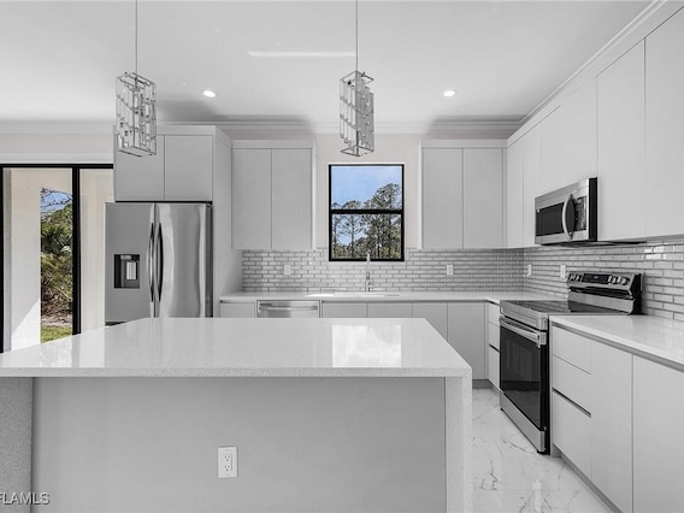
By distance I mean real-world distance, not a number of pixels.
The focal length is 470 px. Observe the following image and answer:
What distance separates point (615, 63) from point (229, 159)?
3.28m

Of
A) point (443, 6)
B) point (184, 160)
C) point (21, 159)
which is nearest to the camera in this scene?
point (443, 6)

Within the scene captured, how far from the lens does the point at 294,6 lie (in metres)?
2.59

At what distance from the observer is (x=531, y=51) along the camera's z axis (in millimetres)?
3087

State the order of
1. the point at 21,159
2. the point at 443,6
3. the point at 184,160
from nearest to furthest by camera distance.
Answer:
the point at 443,6 < the point at 184,160 < the point at 21,159

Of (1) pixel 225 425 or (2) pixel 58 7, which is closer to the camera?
(1) pixel 225 425

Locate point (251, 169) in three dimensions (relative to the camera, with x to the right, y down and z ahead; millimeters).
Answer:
(-886, -852, 4563)

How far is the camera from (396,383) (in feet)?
6.07

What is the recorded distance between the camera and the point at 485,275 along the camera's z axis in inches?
191

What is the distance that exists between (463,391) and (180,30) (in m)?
2.67

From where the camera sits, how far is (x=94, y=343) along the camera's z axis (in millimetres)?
1900

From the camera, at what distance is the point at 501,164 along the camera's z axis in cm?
449

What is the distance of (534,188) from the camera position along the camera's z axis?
12.3 feet

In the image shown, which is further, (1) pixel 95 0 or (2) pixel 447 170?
(2) pixel 447 170

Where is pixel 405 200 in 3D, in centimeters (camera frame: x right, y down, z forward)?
(66, -59, 487)

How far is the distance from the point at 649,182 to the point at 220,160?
336cm

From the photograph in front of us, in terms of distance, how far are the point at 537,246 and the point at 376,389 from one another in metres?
2.52

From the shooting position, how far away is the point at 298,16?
8.82 ft

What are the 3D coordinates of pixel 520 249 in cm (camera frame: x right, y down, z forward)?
(188, -7, 484)

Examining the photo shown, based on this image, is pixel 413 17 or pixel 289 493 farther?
pixel 413 17

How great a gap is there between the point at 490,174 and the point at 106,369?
153 inches

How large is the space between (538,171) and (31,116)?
4788 mm

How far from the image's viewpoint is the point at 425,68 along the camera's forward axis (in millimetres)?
3373
